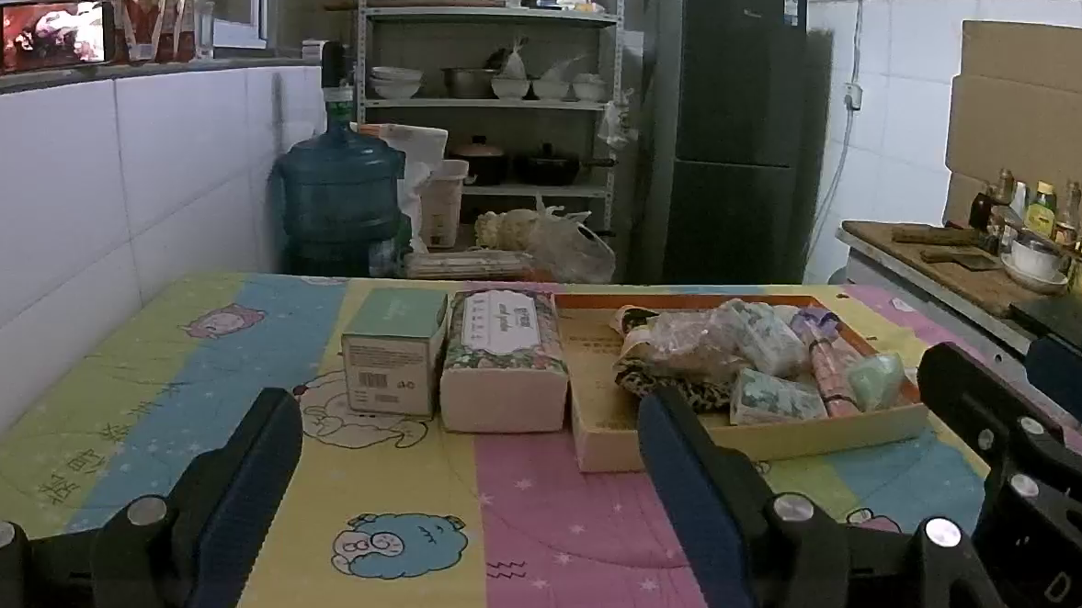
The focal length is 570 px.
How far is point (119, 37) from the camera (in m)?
0.504
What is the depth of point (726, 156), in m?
1.982
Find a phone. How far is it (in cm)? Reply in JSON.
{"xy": [26, 32], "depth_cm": 37.4}
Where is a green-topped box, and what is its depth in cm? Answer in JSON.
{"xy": [393, 334], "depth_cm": 38.6}
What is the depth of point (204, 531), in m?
0.070
